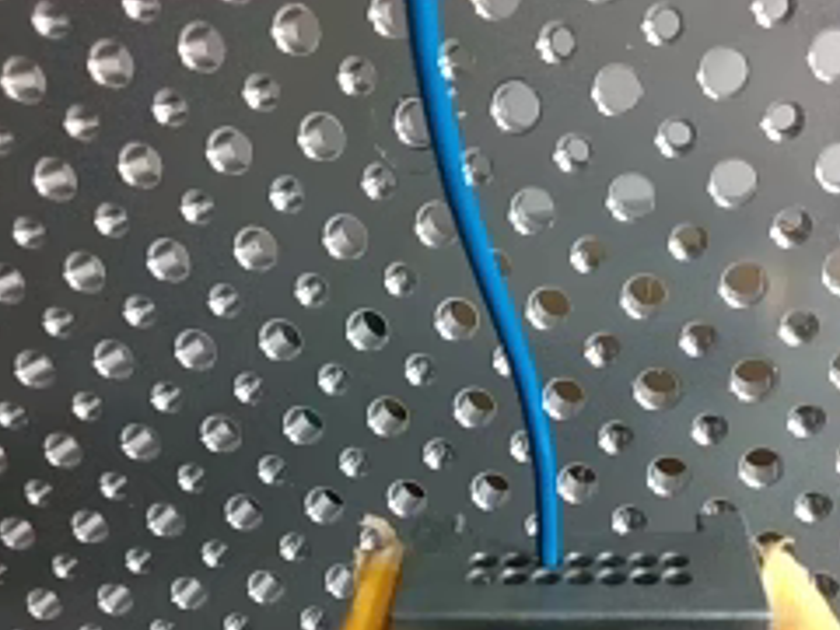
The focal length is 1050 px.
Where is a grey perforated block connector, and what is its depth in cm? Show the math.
Location: (631, 621)
Opposite edges: (393, 610), (764, 605)
Size in the image = √((764 − 393)² + (610 − 605)²) = 371 px
Real size ≈ 4.2 cm
Distance from the camera = focal length × real size / size in the image = 1050 × 4.2 / 371 = 11.9 cm
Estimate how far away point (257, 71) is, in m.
0.209
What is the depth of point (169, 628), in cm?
26.8
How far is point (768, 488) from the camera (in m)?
0.228
